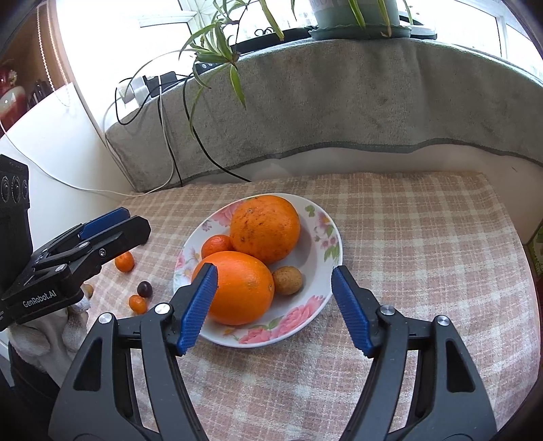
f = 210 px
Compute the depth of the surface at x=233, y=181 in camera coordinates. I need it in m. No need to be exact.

approximately 0.38 metres

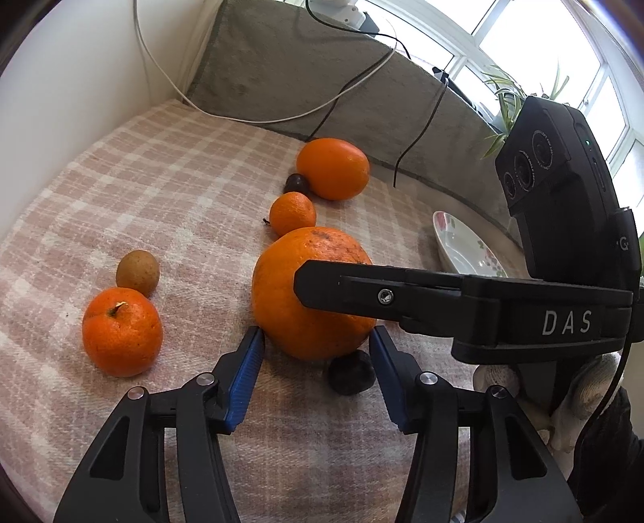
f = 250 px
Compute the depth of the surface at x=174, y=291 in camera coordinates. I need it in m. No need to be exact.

approximately 0.12 metres

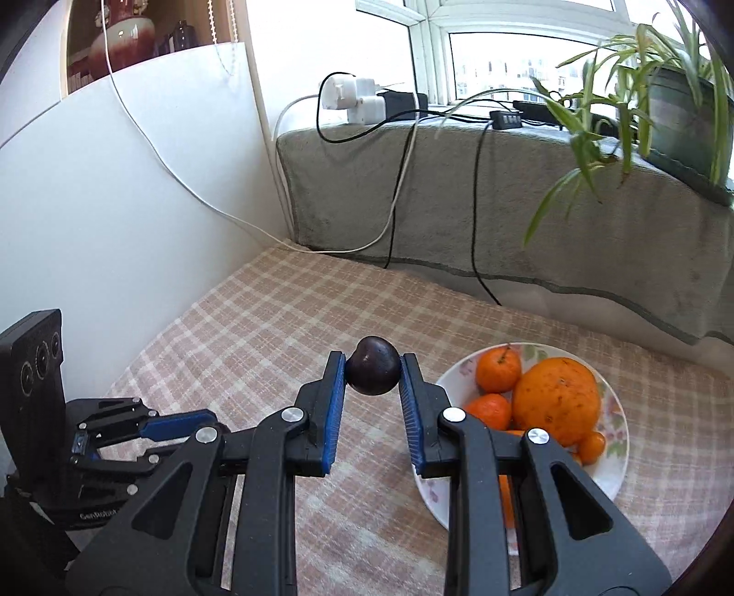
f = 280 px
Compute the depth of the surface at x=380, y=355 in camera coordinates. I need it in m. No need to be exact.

approximately 0.11 metres

